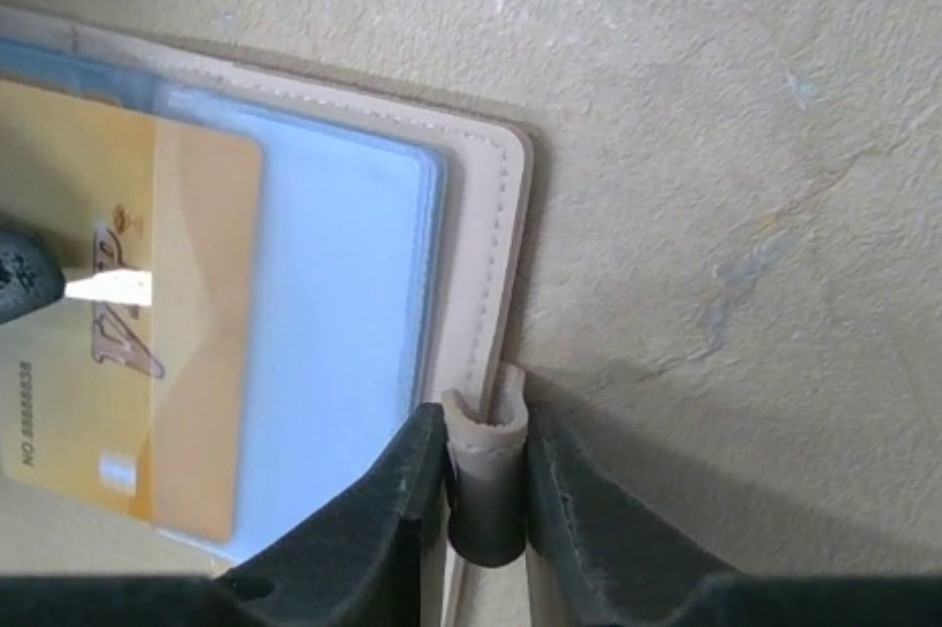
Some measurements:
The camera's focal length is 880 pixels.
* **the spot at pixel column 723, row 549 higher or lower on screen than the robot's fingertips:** lower
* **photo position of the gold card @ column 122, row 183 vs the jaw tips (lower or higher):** higher
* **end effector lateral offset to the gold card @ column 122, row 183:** 71 millimeters to the left
